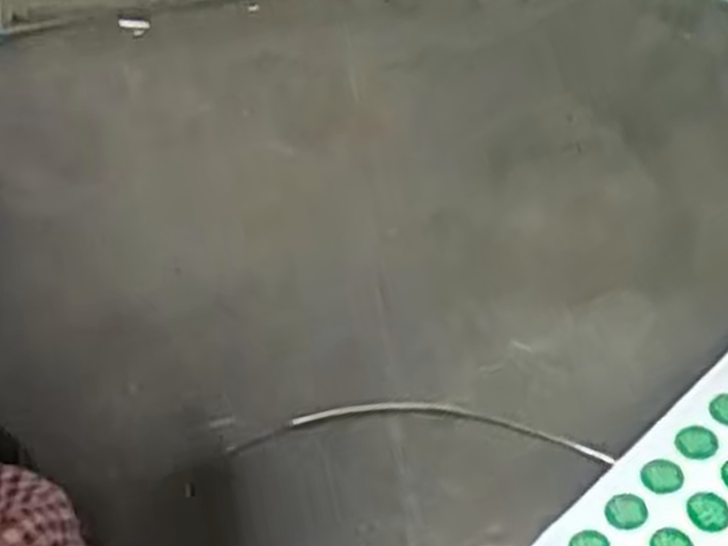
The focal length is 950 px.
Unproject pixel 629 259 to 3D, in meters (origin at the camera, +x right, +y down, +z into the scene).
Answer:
(0.075, -0.004, 0.278)

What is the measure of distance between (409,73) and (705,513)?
162 millimetres

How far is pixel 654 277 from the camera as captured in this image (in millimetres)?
276

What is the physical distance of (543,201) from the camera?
0.287m

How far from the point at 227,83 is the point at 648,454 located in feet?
0.534

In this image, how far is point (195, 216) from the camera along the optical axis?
0.925 feet

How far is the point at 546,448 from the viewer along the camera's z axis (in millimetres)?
251

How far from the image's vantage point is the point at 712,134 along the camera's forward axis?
0.300 meters

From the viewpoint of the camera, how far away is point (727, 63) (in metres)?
0.314

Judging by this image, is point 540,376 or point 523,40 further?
point 523,40

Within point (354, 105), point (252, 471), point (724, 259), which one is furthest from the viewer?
point (354, 105)

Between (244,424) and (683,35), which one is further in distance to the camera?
(683,35)

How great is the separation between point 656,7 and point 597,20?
21mm

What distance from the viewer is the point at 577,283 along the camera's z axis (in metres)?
0.272

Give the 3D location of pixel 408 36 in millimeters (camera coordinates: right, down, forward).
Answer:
(15, -81, 324)

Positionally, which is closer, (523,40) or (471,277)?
(471,277)

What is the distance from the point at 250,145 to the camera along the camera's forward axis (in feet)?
0.966

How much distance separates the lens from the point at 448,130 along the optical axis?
0.996 feet

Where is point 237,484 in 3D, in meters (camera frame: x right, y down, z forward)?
(-0.033, 0.054, 0.248)

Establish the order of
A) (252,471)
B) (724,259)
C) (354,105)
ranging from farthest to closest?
(354,105)
(724,259)
(252,471)

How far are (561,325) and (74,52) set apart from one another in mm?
180

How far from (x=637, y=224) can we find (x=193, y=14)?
158mm

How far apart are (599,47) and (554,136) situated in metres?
0.038
